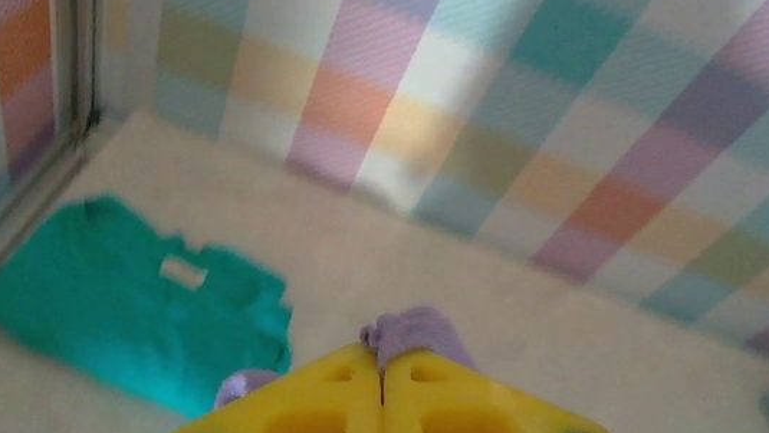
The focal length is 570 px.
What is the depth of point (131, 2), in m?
0.591
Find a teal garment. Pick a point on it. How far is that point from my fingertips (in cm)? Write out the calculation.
Where the fingertips would meet: pixel (383, 376), depth: about 9.3 cm
Teal garment: pixel (85, 297), depth: about 46.3 cm
Forward = object depth - fingertip depth = 46.3 - 9.3 = 37.0 cm
Right of the fingertips: about -24.3 cm
Down from the fingertips: about 7.5 cm
Distance = sqrt(forward^2 + right^2 + down^2) = sqrt(37.0^2 + (-24.3)^2 + 7.5^2) = 44.9 cm
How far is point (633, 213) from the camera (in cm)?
67.9
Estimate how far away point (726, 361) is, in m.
0.754
